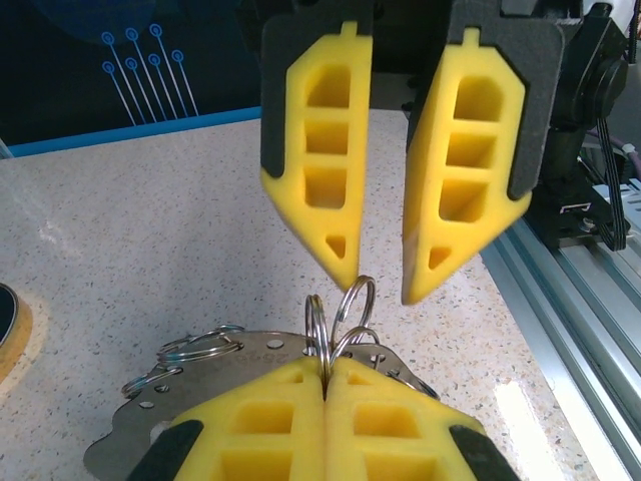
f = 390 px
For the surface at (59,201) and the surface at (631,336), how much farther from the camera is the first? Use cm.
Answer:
23.2 cm
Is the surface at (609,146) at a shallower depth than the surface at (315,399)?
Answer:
no
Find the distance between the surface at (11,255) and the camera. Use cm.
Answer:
41.8 cm
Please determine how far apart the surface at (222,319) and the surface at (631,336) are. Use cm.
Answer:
29.3 cm
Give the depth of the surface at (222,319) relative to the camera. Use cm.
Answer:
31.6 cm
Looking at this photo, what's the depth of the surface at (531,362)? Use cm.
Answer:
25.3 cm
